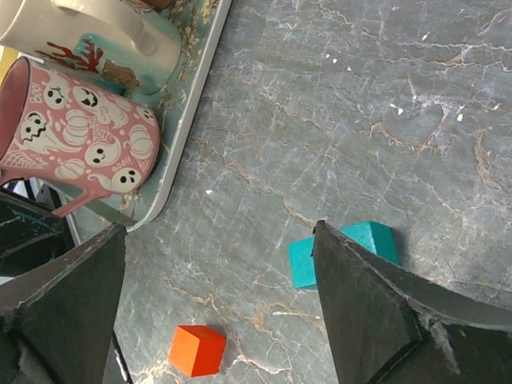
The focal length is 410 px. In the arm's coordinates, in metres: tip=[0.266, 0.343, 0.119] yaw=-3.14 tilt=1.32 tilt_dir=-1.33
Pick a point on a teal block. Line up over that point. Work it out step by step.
Teal block: pixel (372, 234)
Going straight down, the gripper lands at: (355, 266)
Gap right in the image ≈ 0.022 m
Gap up in the image ≈ 0.011 m
Image right, in the arm's axes = (cos(yaw), sin(yaw)) = (cos(-3.14), sin(-3.14)) = (-1.000, -0.002)
Image up, in the arm's axes = (-sin(yaw), cos(yaw)) = (0.002, -1.000)
Move = gap right · image right + gap up · image up = 0.022 · (-1.000, -0.002) + 0.011 · (0.002, -1.000) = (-0.022, -0.011) m
Goal = tip + move = (0.266, 0.343) + (-0.022, -0.011) = (0.244, 0.332) m
Length of the move = √((-0.022)² + (-0.011)²) = 0.025 m
Lined up already (within 0.02 m)? 0.025 ≥ 0.02, so no
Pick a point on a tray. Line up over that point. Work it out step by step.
Tray: pixel (195, 12)
Going straight down, the gripper lands at: (355, 266)
Gap right in the image ≈ -0.125 m
Gap up in the image ≈ 0.244 m
Image right, in the arm's axes = (cos(yaw), sin(yaw)) = (cos(-3.14), sin(-3.14)) = (-1.000, -0.002)
Image up, in the arm's axes = (-sin(yaw), cos(yaw)) = (0.002, -1.000)
Move = gap right · image right + gap up · image up = -0.125 · (-1.000, -0.002) + 0.244 · (0.002, -1.000) = (0.125, -0.244) m
Goal = tip + move = (0.266, 0.343) + (0.125, -0.244) = (0.391, 0.099) m
Length of the move = √(0.125² + (-0.244)²) = 0.274 m
Lined up already (within 0.02 m)? 0.274 ≥ 0.02, so no
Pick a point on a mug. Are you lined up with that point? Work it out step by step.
Mug: pixel (71, 134)
Going straight down, the gripper lands at: (355, 266)
Gap right in the image ≈ -0.163 m
Gap up in the image ≈ 0.101 m
Image right, in the arm's axes = (cos(yaw), sin(yaw)) = (cos(-3.14), sin(-3.14)) = (-1.000, -0.002)
Image up, in the arm's axes = (-sin(yaw), cos(yaw)) = (0.002, -1.000)
Move = gap right · image right + gap up · image up = -0.163 · (-1.000, -0.002) + 0.101 · (0.002, -1.000) = (0.163, -0.101) m
Goal = tip + move = (0.266, 0.343) + (0.163, -0.101) = (0.429, 0.242) m
Length of the move = √(0.163² + (-0.101)²) = 0.192 m
Lined up (within 0.02 m)? 0.192 ≥ 0.02, so no
